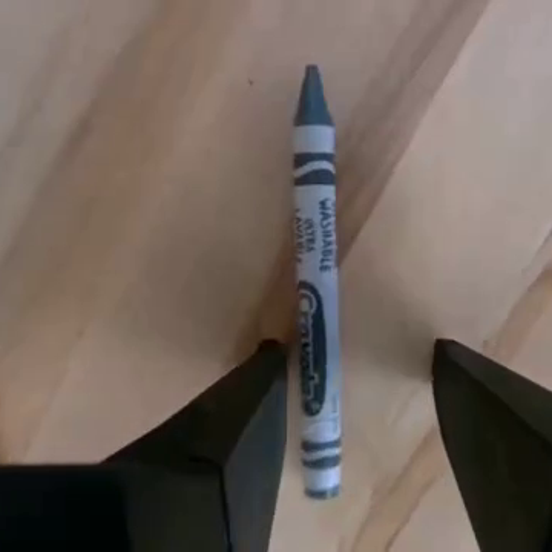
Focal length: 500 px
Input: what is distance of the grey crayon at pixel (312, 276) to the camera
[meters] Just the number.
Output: 0.102
